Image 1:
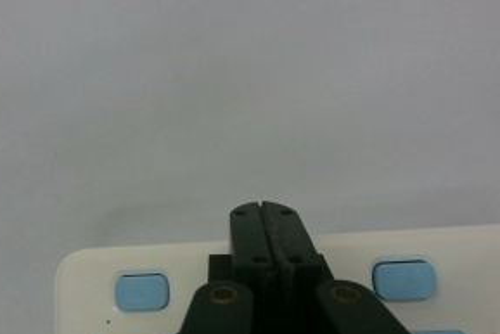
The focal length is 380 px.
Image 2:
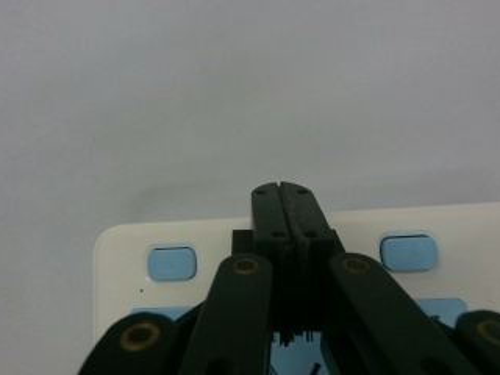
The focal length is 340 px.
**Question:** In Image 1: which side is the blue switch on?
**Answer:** left

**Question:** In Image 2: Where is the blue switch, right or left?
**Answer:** left

